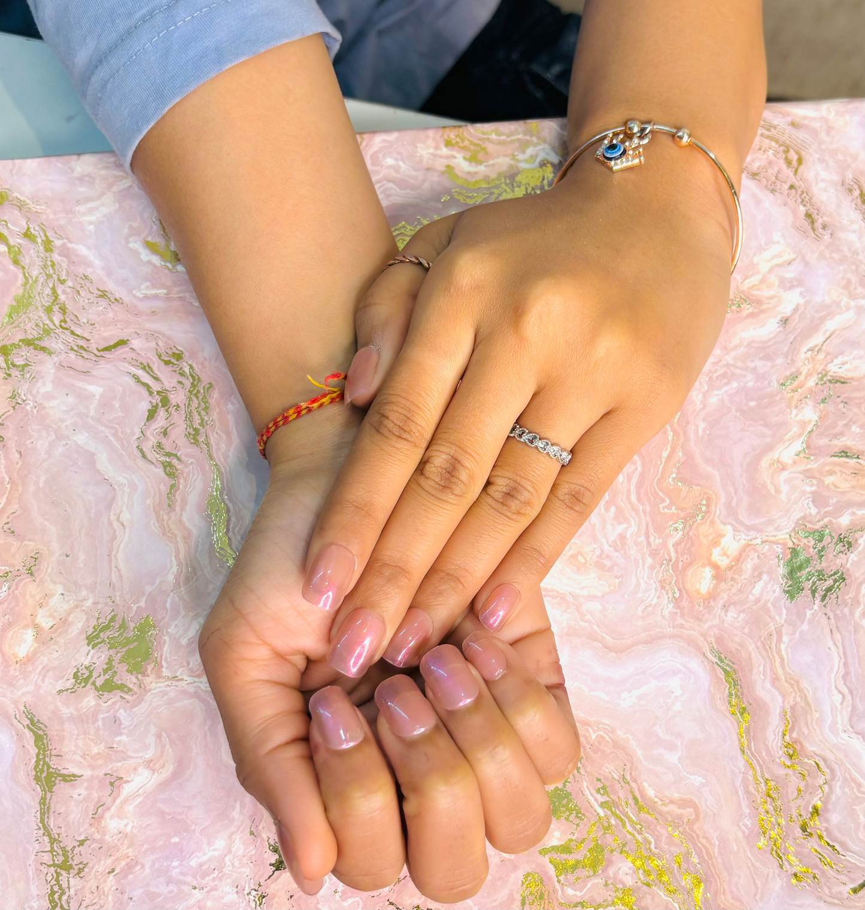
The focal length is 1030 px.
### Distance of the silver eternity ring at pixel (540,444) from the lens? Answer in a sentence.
Looking through the camera, the silver eternity ring at pixel (540,444) is about 30.1 centimetres away.

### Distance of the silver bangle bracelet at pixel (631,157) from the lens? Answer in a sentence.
Looking through the camera, the silver bangle bracelet at pixel (631,157) is about 32.2 centimetres away.

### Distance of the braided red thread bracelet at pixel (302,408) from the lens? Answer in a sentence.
Looking through the camera, the braided red thread bracelet at pixel (302,408) is about 30.8 centimetres away.

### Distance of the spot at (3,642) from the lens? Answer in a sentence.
Looking through the camera, the spot at (3,642) is about 31.0 centimetres away.

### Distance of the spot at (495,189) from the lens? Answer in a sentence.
Looking through the camera, the spot at (495,189) is about 36.9 centimetres away.

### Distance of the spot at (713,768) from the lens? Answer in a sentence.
Looking through the camera, the spot at (713,768) is about 31.4 centimetres away.

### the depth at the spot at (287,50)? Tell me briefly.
The depth of the spot at (287,50) is 31.4 centimetres.

